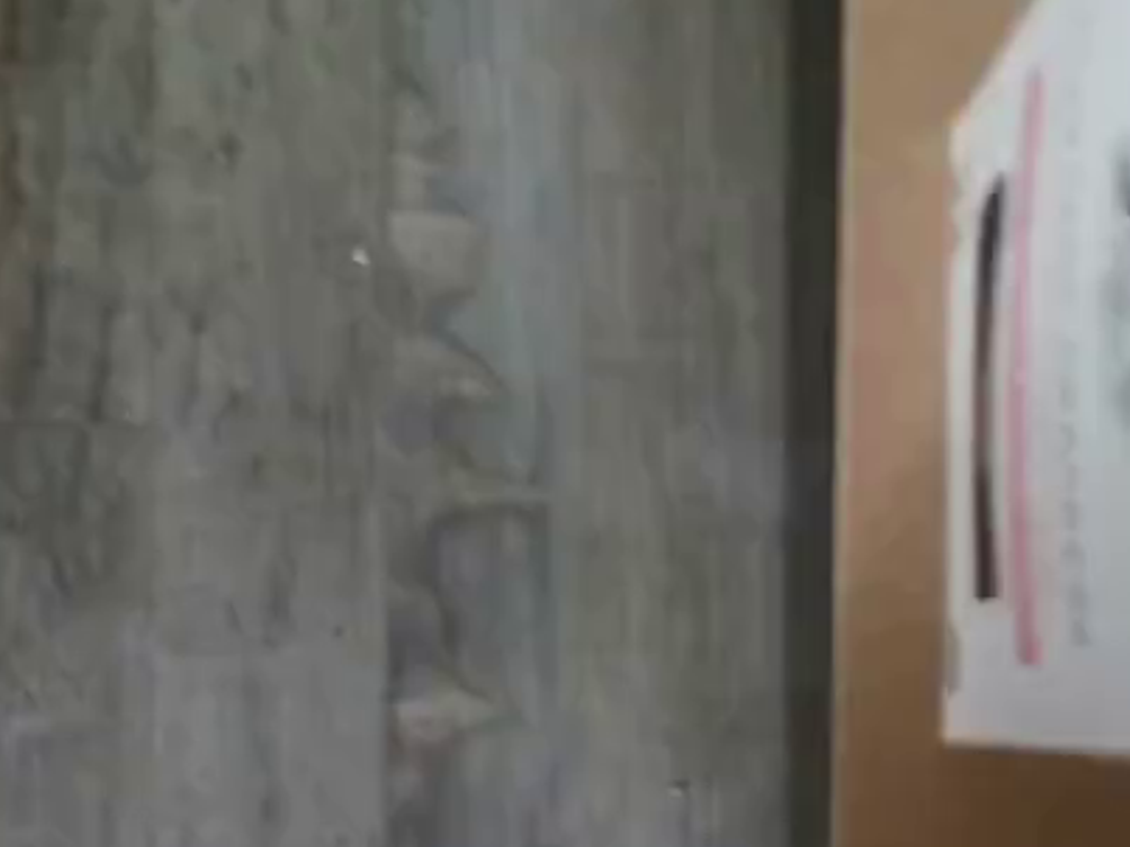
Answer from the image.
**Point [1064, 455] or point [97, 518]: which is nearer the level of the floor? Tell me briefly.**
Of point [1064, 455] and point [97, 518], point [97, 518] is lower.

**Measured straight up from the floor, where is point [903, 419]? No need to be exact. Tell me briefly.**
Relative to the floor, the height of point [903, 419] is 7 centimeters.

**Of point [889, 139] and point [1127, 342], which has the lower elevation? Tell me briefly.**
The one that's lower is point [889, 139].

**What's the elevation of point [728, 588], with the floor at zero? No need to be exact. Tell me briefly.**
Point [728, 588] is 0 centimeters above the floor.

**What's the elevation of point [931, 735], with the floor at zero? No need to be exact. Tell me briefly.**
Point [931, 735] is 7 centimeters above the floor.

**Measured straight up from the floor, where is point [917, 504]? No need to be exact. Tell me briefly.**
Relative to the floor, the height of point [917, 504] is 7 centimeters.

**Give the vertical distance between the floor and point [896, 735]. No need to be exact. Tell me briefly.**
Relative to the floor, the height of point [896, 735] is 7 centimeters.

